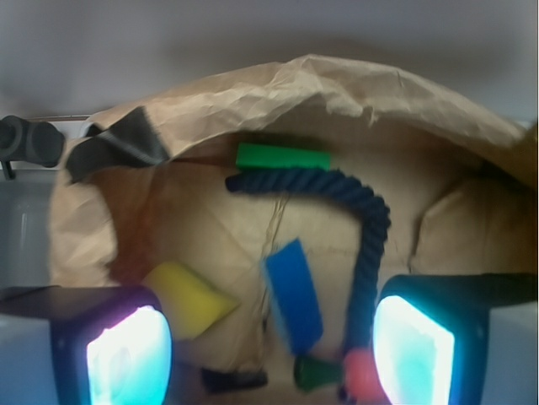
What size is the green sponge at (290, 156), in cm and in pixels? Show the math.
Real size ≈ 6.0 cm
Opposite edges: (237, 155), (329, 157)
Size in the image = sqrt((329 - 237)^2 + (157 - 155)^2) = 92 px
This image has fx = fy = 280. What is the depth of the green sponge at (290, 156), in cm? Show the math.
Distance = focal length * real size / size in the image = 280 * 6.0 / 92 = 18.3 cm
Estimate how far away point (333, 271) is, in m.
0.204
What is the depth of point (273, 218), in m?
0.206
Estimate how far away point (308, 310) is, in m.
0.181
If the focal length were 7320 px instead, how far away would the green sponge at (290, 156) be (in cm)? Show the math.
Distance = focal length * real size / size in the image = 7320 * 6.0 / 92 = 477.4 cm
